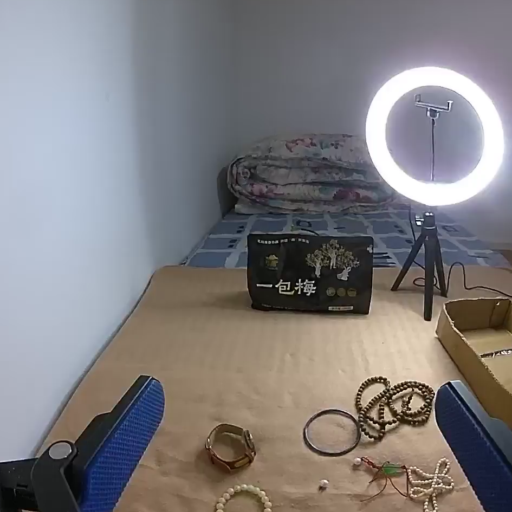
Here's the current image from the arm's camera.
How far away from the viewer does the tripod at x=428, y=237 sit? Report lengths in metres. 0.603 m
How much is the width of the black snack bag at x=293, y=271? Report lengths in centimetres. 14.1 cm
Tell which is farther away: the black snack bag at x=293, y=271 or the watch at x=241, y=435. the black snack bag
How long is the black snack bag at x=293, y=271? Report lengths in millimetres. 231 mm
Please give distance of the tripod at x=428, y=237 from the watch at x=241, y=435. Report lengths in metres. 0.483 m
